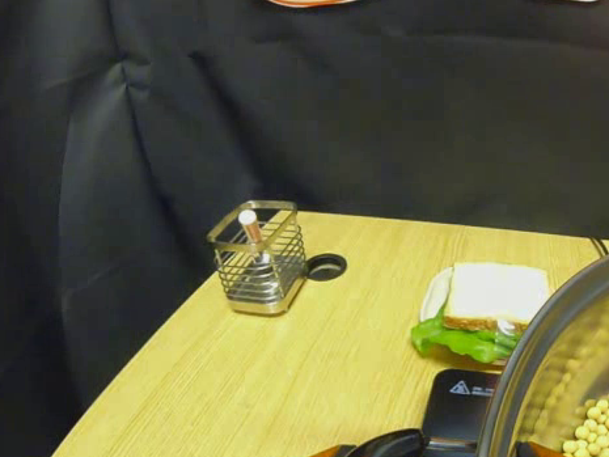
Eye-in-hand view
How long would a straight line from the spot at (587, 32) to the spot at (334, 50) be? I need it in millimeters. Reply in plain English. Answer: It's about 368 mm.
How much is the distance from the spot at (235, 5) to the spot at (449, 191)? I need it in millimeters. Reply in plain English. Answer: That's roughly 518 mm.
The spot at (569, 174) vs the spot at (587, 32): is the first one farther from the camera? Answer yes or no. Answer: yes
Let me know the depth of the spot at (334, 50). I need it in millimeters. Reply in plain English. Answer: Depth: 596 mm.
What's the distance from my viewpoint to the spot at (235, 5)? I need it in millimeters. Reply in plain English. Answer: It's roughly 623 mm from the lens.
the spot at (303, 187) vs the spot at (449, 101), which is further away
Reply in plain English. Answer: The more distant is the spot at (303, 187).
